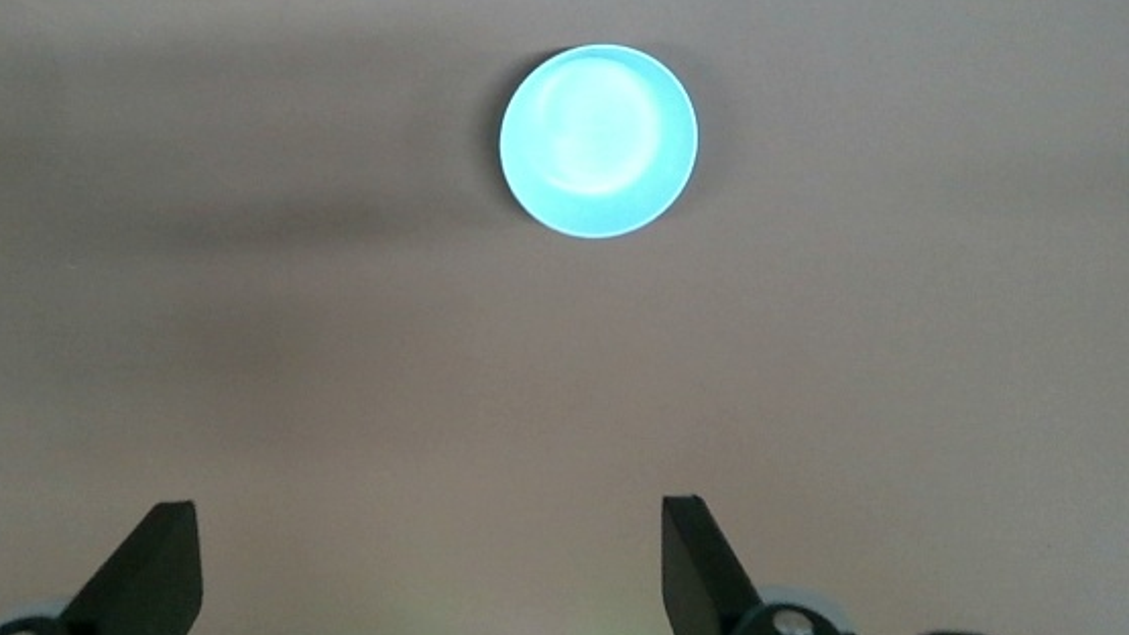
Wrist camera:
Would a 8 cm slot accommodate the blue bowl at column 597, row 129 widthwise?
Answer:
No.
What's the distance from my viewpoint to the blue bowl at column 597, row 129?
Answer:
518 mm.
